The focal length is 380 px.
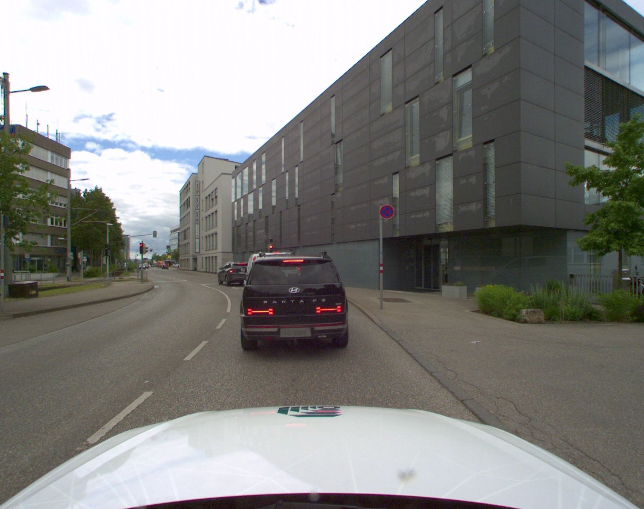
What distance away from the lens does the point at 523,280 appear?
55.6 feet

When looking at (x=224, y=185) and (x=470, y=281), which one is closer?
(x=470, y=281)

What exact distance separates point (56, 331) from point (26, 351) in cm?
252

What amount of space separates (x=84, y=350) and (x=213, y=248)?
5450cm

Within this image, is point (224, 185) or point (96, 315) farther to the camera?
point (224, 185)

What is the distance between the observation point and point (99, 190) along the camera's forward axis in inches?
2397

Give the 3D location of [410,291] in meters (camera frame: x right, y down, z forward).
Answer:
(4.46, 1.85, 19.68)

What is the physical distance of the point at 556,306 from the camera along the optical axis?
10459 mm

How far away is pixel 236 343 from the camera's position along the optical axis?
734cm

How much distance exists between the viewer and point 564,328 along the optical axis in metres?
8.66

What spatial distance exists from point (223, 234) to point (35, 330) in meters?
46.7

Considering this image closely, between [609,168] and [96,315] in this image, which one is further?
[96,315]

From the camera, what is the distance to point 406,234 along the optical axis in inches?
737

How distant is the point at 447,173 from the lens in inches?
656

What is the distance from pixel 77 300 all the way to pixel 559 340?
54.7ft

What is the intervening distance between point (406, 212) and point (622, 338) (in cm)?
1186

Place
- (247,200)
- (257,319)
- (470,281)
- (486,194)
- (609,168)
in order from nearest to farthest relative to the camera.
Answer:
(257,319) < (609,168) < (486,194) < (470,281) < (247,200)

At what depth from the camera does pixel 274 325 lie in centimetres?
601

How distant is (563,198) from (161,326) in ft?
48.9

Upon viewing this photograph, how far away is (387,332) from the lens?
8.07 meters

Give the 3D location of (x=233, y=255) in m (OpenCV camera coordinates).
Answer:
(-13.07, 0.19, 55.65)

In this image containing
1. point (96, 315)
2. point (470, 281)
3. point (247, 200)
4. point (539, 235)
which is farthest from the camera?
point (247, 200)

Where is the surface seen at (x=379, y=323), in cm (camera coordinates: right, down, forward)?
(133, 160, 900)
